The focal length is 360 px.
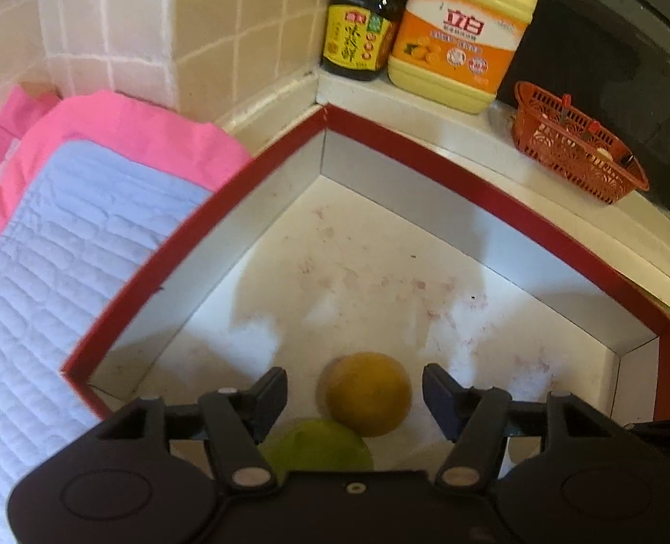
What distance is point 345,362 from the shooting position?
171 millimetres

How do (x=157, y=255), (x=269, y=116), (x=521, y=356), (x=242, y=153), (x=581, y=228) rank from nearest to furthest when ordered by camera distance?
(x=157, y=255)
(x=521, y=356)
(x=242, y=153)
(x=269, y=116)
(x=581, y=228)

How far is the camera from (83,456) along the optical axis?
5.5 cm

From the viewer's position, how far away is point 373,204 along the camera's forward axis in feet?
0.862

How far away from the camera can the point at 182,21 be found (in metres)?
0.183

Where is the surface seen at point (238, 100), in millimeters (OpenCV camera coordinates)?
(-92, -162, 303)

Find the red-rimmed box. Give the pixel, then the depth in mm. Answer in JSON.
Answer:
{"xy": [499, 200], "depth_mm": 202}

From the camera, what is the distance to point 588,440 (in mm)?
58

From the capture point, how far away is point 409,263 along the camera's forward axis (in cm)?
24.0

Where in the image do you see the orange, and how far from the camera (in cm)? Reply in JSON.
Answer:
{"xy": [364, 393], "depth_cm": 15.7}

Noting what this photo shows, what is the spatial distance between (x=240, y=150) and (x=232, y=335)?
13.7cm

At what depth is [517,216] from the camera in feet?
0.663

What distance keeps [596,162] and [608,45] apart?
0.172m

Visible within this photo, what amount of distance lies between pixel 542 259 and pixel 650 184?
0.438 meters

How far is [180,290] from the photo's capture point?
179 mm

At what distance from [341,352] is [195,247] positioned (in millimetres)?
99

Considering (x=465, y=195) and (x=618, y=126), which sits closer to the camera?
(x=465, y=195)

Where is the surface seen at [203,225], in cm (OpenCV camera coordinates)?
(-6.7, -2.4, 17.1)

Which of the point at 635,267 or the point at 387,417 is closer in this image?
the point at 387,417
